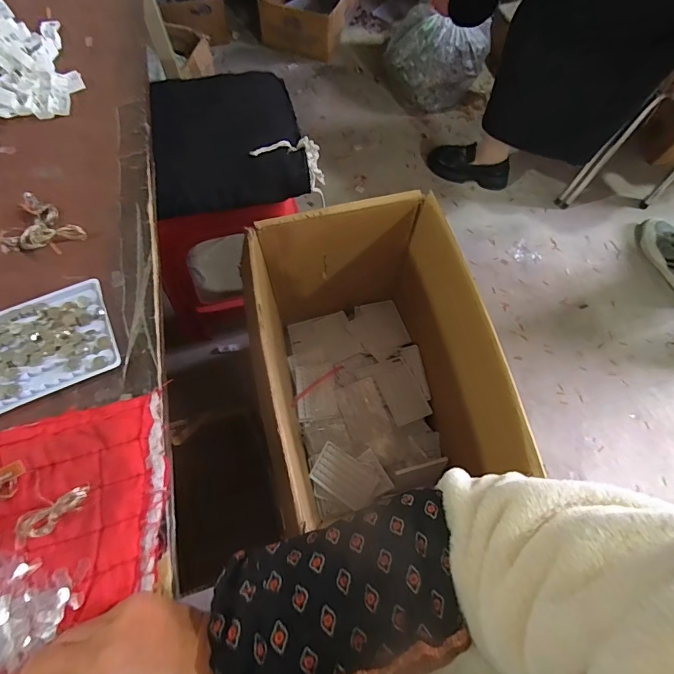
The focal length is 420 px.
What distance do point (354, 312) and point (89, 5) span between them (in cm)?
75.6

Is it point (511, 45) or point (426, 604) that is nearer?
point (426, 604)

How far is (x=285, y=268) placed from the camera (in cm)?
81.5

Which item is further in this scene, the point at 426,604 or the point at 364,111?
the point at 364,111

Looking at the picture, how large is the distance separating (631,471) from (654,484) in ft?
0.177

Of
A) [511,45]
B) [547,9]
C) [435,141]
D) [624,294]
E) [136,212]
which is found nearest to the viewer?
[136,212]

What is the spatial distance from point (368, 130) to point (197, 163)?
2.849ft

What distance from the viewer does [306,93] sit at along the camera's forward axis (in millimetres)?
1460

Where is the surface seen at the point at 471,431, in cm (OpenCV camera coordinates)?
(23.6, 16.4, 74.4)

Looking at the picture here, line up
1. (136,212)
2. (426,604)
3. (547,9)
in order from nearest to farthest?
1. (426,604)
2. (136,212)
3. (547,9)

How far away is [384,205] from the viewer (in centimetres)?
69.5

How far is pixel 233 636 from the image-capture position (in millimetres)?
261

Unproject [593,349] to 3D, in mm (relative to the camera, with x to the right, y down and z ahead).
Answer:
(692, 31, 1138)

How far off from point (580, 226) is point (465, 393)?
2.878 ft

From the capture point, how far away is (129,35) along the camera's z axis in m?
0.512

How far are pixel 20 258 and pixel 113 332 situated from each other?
0.131m

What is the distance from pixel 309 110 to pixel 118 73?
1052 millimetres

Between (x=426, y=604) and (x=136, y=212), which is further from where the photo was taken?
(x=136, y=212)

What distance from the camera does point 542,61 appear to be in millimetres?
979

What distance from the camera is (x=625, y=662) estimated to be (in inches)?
5.70

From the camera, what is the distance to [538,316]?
116.7cm

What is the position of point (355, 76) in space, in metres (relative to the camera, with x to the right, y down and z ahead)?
(0.071, -0.963, 1.485)

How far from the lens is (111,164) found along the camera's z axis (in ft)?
1.450
